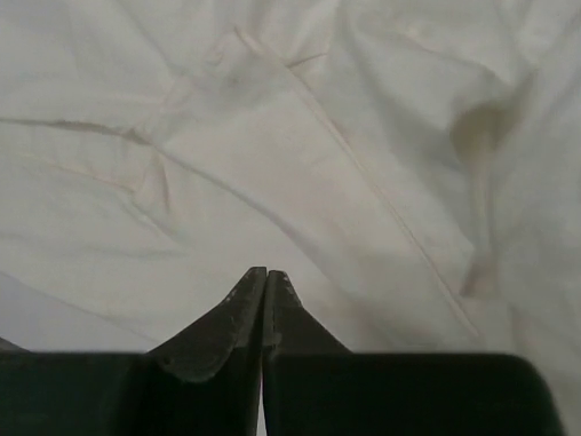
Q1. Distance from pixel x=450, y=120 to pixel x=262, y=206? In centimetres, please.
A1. 10

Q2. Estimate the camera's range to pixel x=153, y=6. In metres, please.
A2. 0.27

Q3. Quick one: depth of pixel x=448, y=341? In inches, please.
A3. 8

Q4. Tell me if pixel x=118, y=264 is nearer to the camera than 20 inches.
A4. yes

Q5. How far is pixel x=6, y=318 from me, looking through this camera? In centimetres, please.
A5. 37

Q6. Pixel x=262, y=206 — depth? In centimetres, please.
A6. 25

